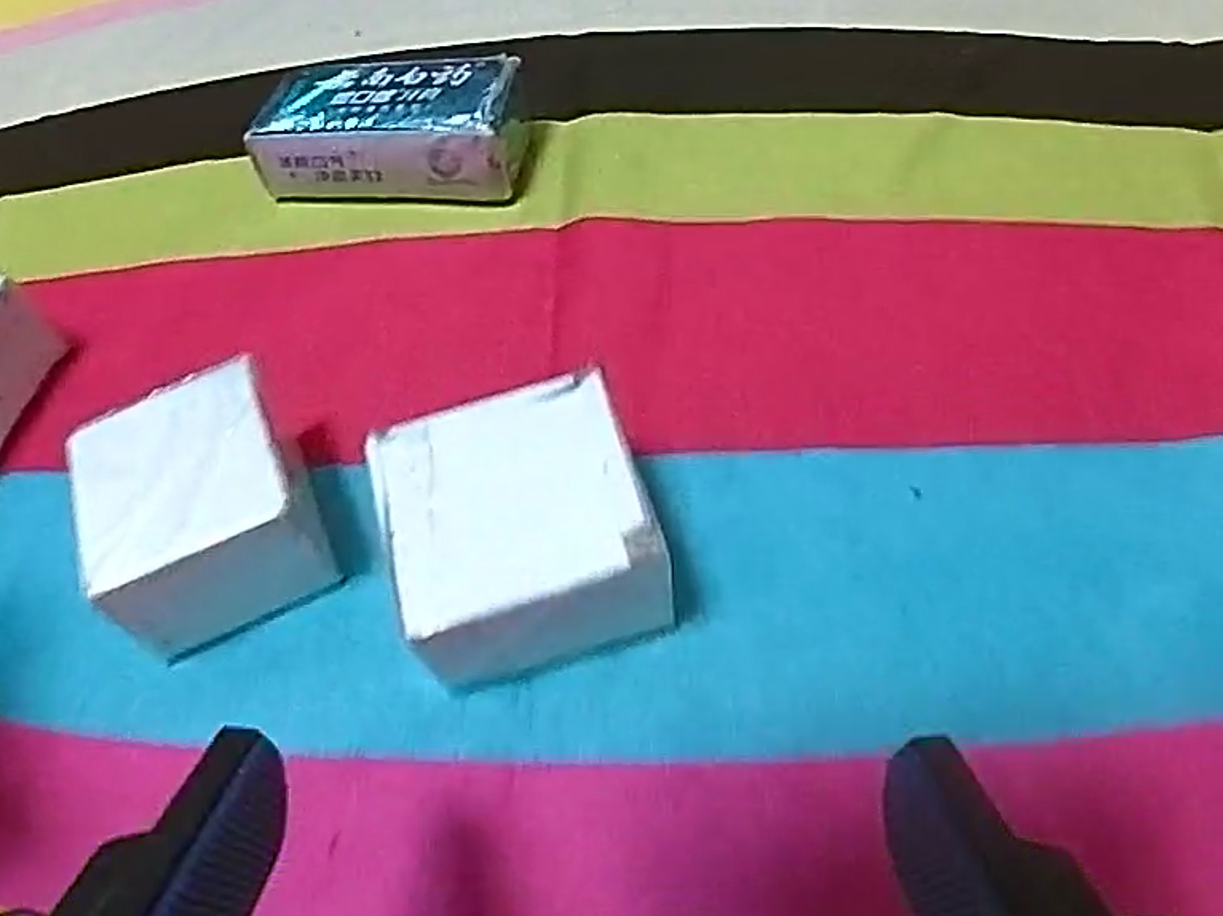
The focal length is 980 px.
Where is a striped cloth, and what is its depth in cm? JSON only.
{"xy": [1161, 209], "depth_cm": 22.1}
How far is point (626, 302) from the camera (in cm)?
22.2
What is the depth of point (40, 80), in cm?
32.0
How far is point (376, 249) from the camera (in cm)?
24.0
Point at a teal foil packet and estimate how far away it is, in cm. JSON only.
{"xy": [345, 130], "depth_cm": 22.9}
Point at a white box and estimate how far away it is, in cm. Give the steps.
Location: (522, 533)
Edge pixels: (477, 401), (556, 660)
Size in pixels = √((556 − 477)² + (660 − 401)²) = 271 px
True size ≈ 4.7 cm
Distance from the camera = focal length × true size ÷ size in pixels = 980 × 4.7 ÷ 271 = 17.0 cm
